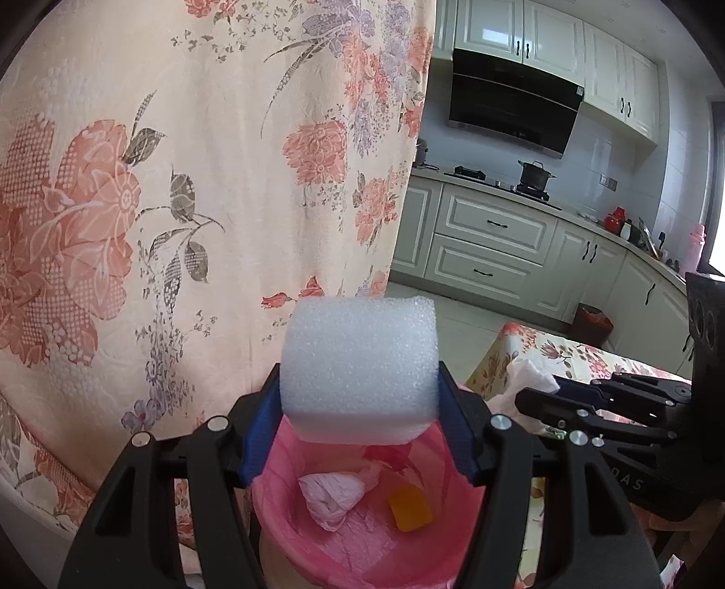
Estimate the depth separation of the white foam block near <361, 368> relative to pixel <491, 478>. I need it in centimeters. About 3.9 cm.
Estimate the depth separation of the crumpled tissue wad near <334, 499> relative to the floral curtain near <201, 181>. I need it in centimeters. About 13.4 cm.
Estimate the depth separation of the pink-lined trash bin near <279, 524> relative to pixel <371, 396>. I need it in centimeters. About 4.6 cm.
Estimate the depth separation of pixel <322, 466> relative to pixel <578, 407>. I need it in centimeters. About 21.5 cm.
Estimate the depth separation of pixel <556, 342> relative to pixel <320, 358>. I need it in centimeters. About 38.4 cm.
Estimate how far from the lens pixel <274, 158> is. I need it in centimeters. It's 19.8 cm away.
What distance is there between the crumpled tissue wad near <334, 499> and the white foam block near <361, 368> in centimeters? Looks like 28.7 cm.
